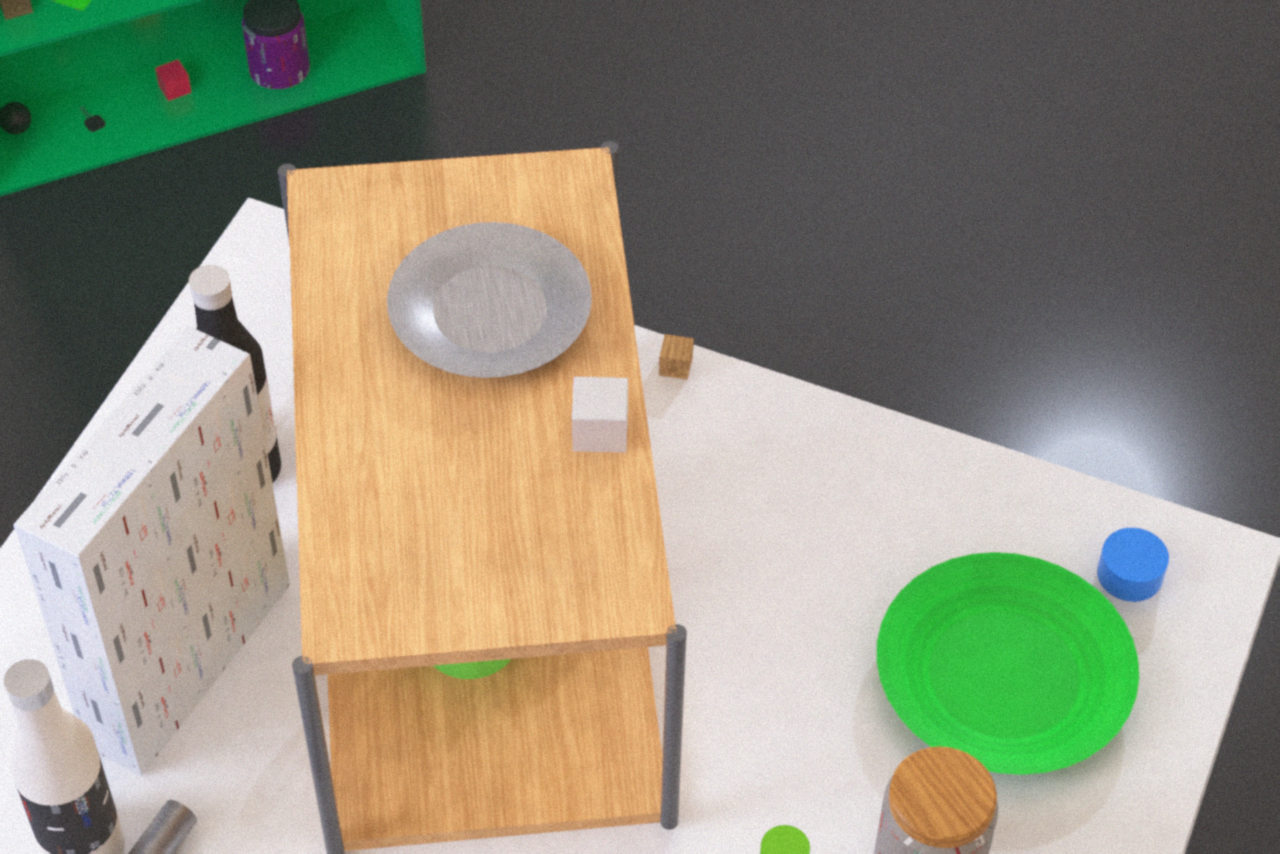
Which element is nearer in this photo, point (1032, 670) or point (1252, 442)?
point (1032, 670)

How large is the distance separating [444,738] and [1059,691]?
0.47m

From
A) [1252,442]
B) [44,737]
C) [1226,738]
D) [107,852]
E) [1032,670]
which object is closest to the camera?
[44,737]

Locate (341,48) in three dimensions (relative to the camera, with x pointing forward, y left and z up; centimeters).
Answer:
(344.2, 40.5, 51.3)

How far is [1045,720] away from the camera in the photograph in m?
1.92

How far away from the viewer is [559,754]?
188.8 cm

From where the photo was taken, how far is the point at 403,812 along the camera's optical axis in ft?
6.09

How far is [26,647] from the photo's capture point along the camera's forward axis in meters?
1.96

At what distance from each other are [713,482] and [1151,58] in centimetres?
162.7

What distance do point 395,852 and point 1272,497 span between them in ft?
4.90

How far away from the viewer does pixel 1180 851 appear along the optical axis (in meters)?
1.86

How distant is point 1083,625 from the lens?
196.6 centimetres

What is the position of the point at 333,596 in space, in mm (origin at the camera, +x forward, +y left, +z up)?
(1684, 203, -112)

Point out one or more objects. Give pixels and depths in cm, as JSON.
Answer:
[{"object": "plate", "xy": [1008, 662], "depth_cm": 195.4}]

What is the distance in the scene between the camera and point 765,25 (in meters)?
3.49

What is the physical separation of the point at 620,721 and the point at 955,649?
0.27 meters

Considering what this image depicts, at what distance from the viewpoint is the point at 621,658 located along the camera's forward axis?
194.0 cm

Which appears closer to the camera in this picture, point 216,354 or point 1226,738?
point 216,354
